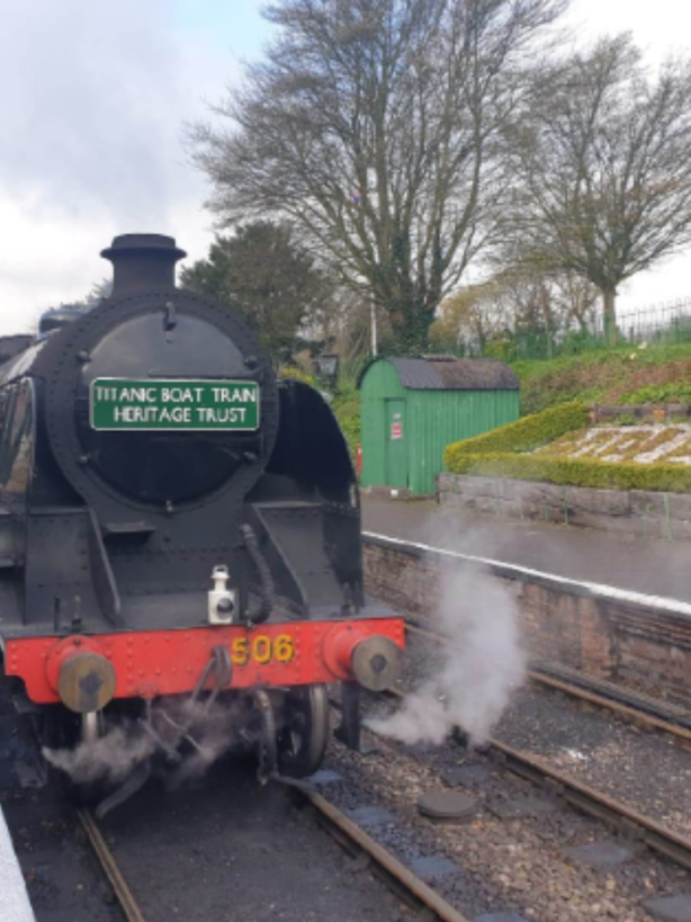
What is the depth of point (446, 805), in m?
5.625
